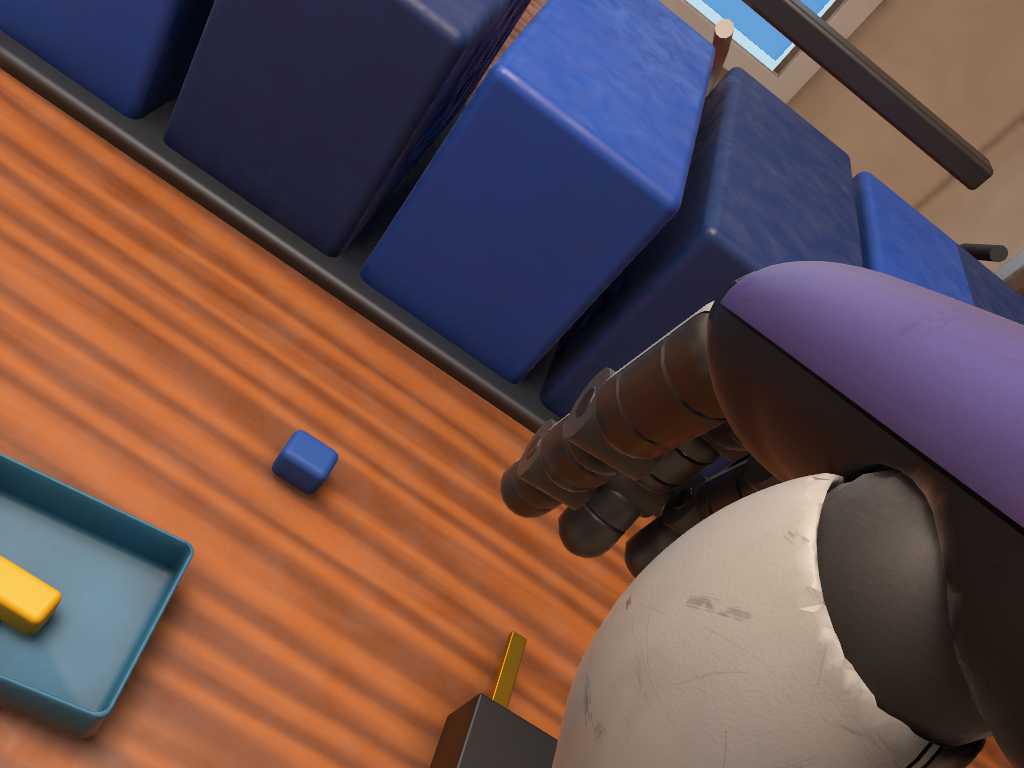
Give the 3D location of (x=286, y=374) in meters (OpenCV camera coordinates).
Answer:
(-0.239, -0.010, 0.928)

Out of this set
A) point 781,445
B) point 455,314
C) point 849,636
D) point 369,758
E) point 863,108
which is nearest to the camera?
point 849,636

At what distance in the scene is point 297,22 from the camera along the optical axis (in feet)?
2.89

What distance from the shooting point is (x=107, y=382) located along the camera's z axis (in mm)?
806

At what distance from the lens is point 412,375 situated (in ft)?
3.39

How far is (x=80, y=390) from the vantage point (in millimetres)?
786

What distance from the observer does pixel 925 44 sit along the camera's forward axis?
3429 millimetres

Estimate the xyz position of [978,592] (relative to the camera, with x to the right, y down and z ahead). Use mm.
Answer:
(55, 25, 104)

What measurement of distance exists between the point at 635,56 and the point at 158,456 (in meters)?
0.73

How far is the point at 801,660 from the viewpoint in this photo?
119mm

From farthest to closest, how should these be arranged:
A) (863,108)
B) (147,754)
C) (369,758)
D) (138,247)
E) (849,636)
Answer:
(863,108) > (138,247) > (369,758) > (147,754) > (849,636)

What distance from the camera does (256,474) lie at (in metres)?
0.83

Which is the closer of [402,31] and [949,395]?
[949,395]

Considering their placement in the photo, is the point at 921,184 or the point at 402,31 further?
the point at 921,184

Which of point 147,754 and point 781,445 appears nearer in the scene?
point 781,445

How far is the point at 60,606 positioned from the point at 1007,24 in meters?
3.78

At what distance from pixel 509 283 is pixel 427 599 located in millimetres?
366

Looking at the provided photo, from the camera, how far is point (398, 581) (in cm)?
85.0

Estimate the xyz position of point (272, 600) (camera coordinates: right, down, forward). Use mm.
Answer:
(-209, 189, 767)

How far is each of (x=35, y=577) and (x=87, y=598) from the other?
0.05 metres

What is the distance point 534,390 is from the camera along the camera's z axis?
1108 mm

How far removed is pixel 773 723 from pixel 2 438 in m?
0.75
